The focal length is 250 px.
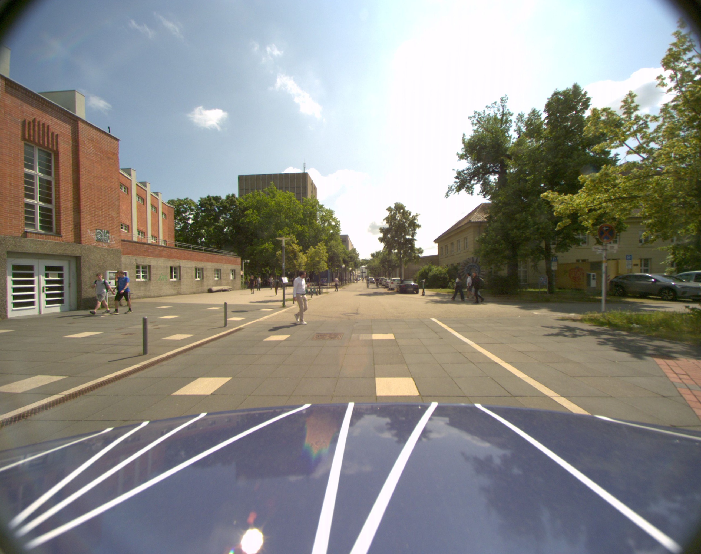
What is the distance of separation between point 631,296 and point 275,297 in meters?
27.0

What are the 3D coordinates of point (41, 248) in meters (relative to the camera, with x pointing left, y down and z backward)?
(12.67, -1.29, -10.04)

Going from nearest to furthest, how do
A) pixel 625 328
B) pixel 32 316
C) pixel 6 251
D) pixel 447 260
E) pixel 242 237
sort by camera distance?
pixel 625 328 → pixel 6 251 → pixel 32 316 → pixel 447 260 → pixel 242 237

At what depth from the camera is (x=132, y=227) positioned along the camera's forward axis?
876 inches

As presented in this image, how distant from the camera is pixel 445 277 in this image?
29.3m

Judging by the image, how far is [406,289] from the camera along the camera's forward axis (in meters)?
21.8

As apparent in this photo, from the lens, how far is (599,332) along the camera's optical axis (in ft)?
22.0

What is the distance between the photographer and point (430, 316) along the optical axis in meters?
10.2

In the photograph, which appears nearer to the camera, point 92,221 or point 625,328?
point 625,328

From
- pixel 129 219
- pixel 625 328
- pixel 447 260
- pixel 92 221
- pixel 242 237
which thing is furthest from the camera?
pixel 242 237

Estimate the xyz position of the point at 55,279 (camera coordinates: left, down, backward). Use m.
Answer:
(12.97, 0.00, -10.78)

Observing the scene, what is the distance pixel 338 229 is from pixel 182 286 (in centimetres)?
3097

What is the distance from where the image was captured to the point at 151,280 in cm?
1847

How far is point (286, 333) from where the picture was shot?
7751 mm

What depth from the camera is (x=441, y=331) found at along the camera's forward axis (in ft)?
24.2

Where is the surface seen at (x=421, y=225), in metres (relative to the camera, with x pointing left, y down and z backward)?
(-7.34, -5.70, -25.94)

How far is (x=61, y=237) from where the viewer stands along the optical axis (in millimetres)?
10825

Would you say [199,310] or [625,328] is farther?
[199,310]

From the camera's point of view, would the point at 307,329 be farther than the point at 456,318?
No

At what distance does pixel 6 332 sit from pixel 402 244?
2441 centimetres

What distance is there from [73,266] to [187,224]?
3209cm

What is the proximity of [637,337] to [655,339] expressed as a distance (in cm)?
29

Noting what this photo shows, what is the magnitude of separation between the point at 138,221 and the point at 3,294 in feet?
57.3
